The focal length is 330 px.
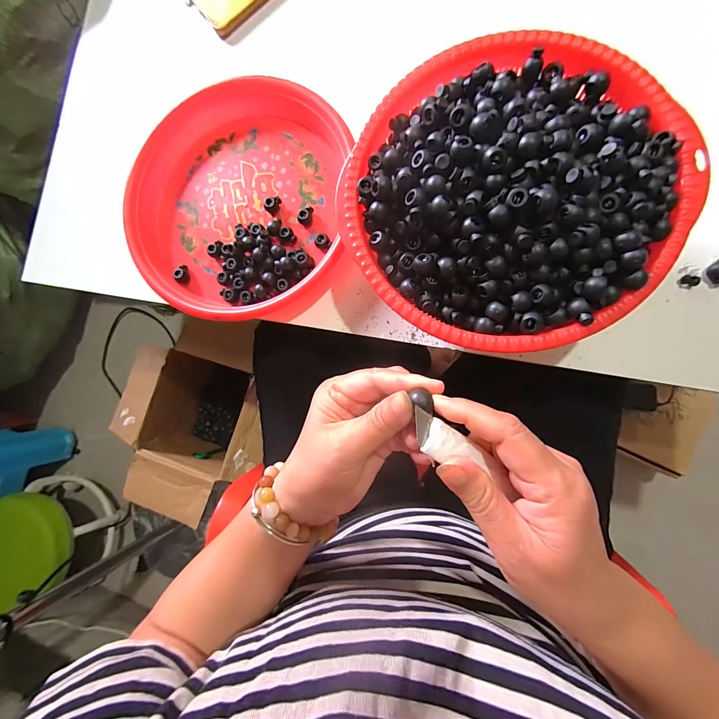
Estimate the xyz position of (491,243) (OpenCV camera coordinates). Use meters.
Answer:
(0.091, -0.080, 0.228)

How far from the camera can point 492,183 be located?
22.4 centimetres

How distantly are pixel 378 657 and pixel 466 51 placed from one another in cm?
39.8

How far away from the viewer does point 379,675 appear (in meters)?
0.162

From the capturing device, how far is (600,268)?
22.0 centimetres

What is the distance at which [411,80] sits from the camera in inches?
10.03

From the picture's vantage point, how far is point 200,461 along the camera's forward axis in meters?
0.653

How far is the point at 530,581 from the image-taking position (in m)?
0.161

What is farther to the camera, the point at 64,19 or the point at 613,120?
the point at 64,19

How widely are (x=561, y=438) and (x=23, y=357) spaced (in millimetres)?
1201

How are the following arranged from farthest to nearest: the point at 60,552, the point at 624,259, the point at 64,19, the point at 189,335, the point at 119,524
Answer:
the point at 119,524, the point at 60,552, the point at 189,335, the point at 64,19, the point at 624,259

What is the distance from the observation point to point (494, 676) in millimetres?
168

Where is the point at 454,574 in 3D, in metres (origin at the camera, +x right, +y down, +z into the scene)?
(0.076, 0.172, 0.263)

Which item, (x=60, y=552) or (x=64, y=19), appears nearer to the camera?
(x=64, y=19)

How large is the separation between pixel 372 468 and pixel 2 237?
0.974 meters

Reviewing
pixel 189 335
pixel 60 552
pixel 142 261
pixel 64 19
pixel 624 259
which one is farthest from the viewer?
pixel 60 552

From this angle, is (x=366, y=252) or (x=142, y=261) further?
(x=142, y=261)

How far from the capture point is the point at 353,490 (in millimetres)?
227

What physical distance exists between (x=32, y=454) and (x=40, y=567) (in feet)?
1.056

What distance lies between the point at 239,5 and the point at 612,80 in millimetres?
403

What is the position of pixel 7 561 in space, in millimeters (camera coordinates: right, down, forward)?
(-757, 434, 708)

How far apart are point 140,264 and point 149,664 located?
339 mm

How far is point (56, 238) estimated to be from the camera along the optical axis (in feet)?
1.417
